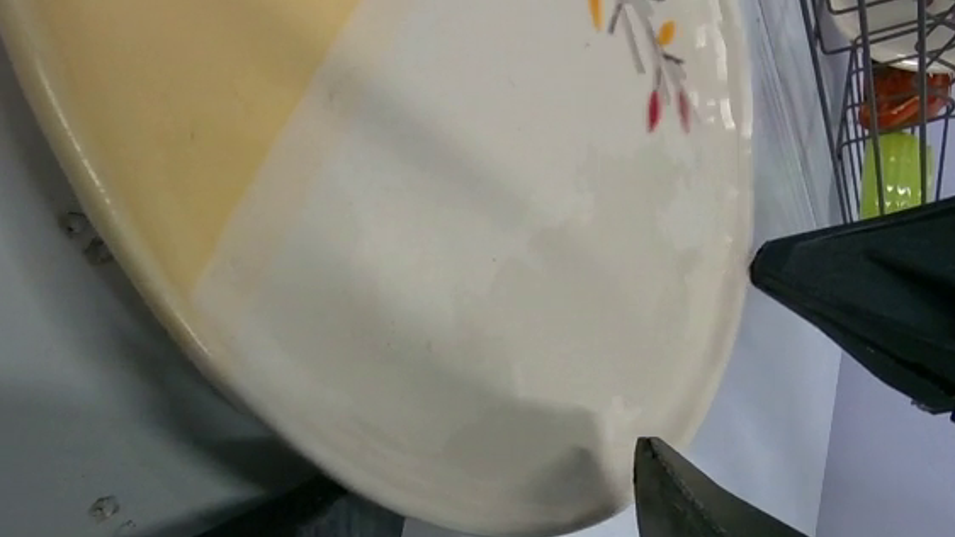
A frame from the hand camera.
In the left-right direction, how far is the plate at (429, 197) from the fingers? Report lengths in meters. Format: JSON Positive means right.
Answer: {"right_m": -0.019}
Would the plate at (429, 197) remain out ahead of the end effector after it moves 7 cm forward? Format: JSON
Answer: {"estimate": false}
